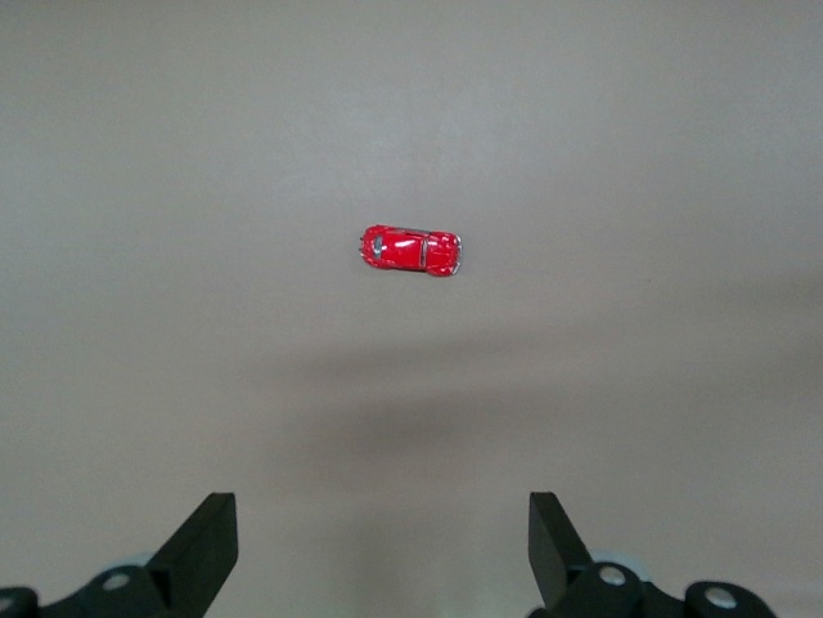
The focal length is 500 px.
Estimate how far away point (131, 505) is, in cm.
61.4
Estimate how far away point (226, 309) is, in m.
0.574
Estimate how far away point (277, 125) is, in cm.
54.0
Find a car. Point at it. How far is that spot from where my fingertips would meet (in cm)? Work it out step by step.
Where the fingertips would meet: pixel (384, 503), depth ≈ 16.4 cm
Car: pixel (387, 245), depth ≈ 52.7 cm
Ahead = object depth − fingertip depth = 52.7 − 16.4 = 36.3 cm
Right of the fingertips ≈ -1.9 cm
Down from the fingertips ≈ -13.5 cm
Total distance = √(ahead² + right² + down²) = √(36.3² + (-1.9)² + (-13.5)²) = 38.8 cm
